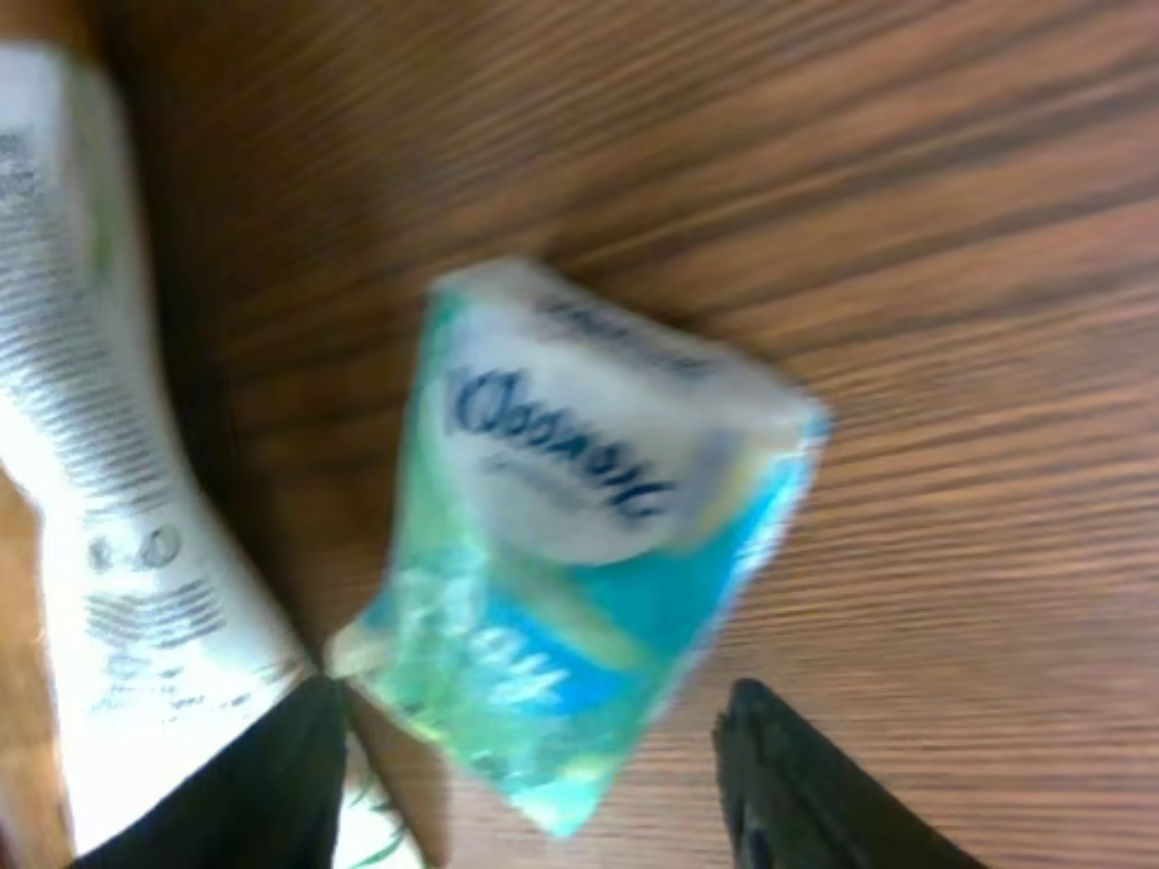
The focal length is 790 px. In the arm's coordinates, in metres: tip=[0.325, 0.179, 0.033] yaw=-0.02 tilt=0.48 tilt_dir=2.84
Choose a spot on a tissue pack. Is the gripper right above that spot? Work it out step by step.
Tissue pack: at (585, 522)
Going straight down, the gripper lands at: (565, 672)
Offset right in the picture: about 0.003 m
Offset up in the picture: about 0.022 m
Picture right, in the arm's axes = (cos(yaw), sin(yaw)) = (cos(-0.02), sin(-0.02)) = (1.000, -0.020)
Picture up, in the arm's axes = (-sin(yaw), cos(yaw)) = (0.020, 1.000)
Move = offset right * picture right + offset up * picture up = 0.003 * (1.000, -0.020) + 0.022 * (0.020, 1.000) = (0.003, 0.022) m
Target = tip + move = (0.325, 0.179) + (0.003, 0.022) = (0.328, 0.201) m
Distance to move = sqrt(0.003^2 + 0.022^2) = 0.022 m
Lined up (within 0.02 m)? 0.022 >= 0.02, so no
